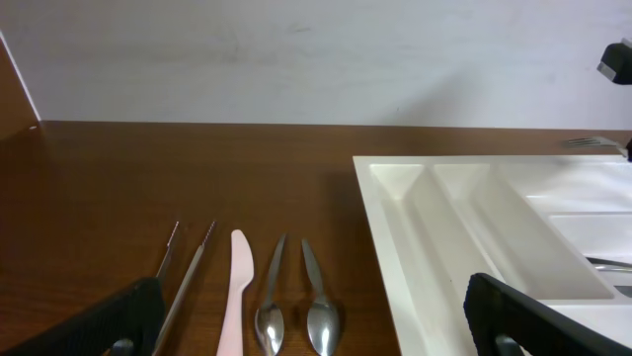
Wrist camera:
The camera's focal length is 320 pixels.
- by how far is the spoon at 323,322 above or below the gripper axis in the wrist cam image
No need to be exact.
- 14 cm down
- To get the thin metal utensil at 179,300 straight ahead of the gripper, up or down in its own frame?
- down
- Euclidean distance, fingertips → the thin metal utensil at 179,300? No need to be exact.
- 24 cm
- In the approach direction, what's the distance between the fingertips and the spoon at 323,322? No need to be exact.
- 11 cm
